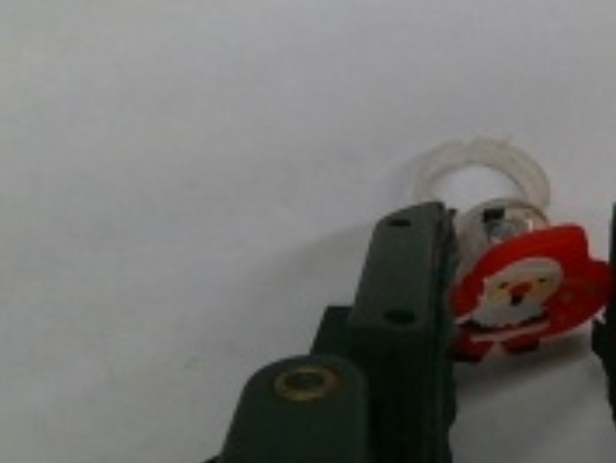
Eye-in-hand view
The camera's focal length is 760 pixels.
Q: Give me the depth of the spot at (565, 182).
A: 11.5 cm
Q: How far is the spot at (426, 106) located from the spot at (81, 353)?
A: 6.2 cm
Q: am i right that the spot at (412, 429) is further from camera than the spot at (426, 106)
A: No
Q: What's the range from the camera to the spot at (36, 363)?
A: 11.1 cm
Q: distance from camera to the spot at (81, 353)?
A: 11.1 cm
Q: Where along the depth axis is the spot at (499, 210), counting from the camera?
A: 9.1 cm
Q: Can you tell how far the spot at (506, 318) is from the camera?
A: 9.1 cm
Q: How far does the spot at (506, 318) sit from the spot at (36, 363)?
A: 6.4 cm
